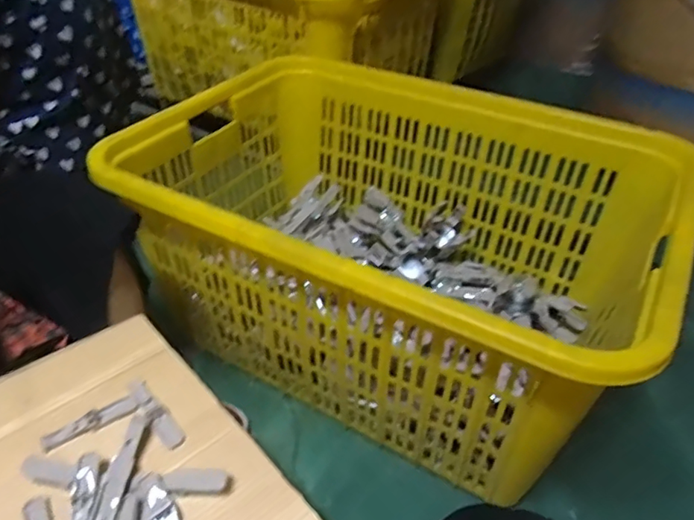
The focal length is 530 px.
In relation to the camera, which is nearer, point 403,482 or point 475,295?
point 403,482

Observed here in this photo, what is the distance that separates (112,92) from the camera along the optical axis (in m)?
1.091

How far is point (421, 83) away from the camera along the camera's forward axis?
1061 millimetres

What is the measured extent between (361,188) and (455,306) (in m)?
0.716

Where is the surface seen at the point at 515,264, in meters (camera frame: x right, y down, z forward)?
(0.353, 0.011, 1.143)

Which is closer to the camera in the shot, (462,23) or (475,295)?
(475,295)

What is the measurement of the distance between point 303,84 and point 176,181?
1.258 feet

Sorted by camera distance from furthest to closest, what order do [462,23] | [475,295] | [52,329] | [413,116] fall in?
[462,23]
[413,116]
[475,295]
[52,329]

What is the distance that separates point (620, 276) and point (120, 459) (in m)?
0.942

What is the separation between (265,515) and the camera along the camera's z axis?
484 millimetres

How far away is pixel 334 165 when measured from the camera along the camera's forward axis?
124.7 centimetres

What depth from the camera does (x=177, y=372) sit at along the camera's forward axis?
23.77 inches

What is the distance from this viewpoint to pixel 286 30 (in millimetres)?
1238

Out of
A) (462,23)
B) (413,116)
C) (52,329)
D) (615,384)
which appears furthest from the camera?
(462,23)

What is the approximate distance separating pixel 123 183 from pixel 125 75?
1.744ft

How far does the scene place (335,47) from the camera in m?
1.229

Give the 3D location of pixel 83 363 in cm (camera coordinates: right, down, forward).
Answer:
(-32.1, 12.6, 62.1)

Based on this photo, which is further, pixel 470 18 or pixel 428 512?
pixel 470 18

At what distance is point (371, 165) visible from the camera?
3.945 ft

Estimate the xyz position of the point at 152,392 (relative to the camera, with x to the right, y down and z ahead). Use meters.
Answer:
(-0.219, 0.149, 0.577)

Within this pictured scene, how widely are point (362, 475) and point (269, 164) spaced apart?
2.454ft

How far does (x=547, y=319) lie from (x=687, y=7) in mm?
750

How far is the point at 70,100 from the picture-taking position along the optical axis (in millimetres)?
995
